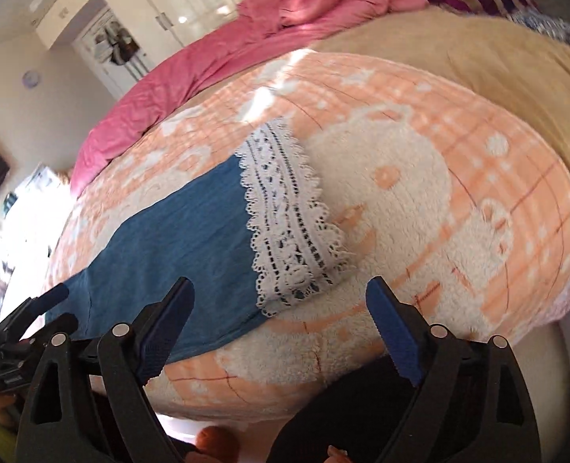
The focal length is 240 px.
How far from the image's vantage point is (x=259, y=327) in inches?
6.55

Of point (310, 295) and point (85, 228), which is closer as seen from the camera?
point (310, 295)

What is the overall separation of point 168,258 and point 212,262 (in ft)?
0.22

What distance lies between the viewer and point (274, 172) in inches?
8.55

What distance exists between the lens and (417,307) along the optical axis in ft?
0.42

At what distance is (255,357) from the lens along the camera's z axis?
0.528ft

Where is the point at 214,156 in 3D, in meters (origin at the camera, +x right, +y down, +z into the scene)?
(-0.109, -0.116, 0.356)

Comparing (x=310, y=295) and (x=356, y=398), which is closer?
(x=356, y=398)

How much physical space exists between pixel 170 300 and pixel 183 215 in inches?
7.75

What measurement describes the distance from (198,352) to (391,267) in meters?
0.16

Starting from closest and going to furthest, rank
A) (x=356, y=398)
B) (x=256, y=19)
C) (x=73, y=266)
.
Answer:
(x=356, y=398)
(x=73, y=266)
(x=256, y=19)

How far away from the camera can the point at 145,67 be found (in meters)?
2.37

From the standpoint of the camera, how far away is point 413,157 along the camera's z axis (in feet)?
0.58

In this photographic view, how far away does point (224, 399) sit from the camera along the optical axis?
16.7cm

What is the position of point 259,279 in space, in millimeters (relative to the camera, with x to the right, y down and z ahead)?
(-18, 34, 171)

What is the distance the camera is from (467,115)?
0.563 ft

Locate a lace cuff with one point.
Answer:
(291, 226)

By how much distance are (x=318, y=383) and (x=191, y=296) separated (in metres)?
0.11
